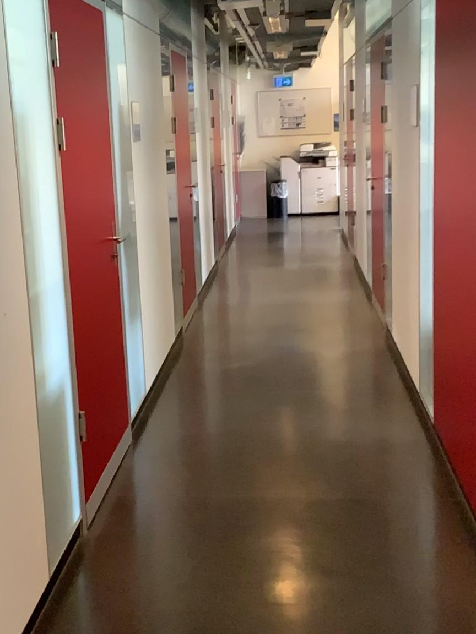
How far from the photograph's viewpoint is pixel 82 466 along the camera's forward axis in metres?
3.52

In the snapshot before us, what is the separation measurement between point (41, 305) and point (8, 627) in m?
1.01

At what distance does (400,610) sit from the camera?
9.51 feet

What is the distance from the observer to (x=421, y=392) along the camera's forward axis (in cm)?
456

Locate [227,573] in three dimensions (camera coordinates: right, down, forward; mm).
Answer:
(-40, 902, 3141)

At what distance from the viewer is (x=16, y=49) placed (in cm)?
270

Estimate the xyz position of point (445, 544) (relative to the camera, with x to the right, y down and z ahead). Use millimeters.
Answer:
(763, 837, 3331)

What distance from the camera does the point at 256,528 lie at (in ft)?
11.4

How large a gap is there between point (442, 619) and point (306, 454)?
143 centimetres

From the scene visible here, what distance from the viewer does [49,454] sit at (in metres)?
3.01

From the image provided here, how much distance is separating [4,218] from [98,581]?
135 cm

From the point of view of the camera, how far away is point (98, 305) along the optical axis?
3.78m

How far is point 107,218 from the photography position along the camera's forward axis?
391 centimetres

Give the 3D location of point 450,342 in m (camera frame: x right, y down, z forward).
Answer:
(0.88, 0.10, 3.72)

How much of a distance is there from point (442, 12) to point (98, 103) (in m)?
1.48

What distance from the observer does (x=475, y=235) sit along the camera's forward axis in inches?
131
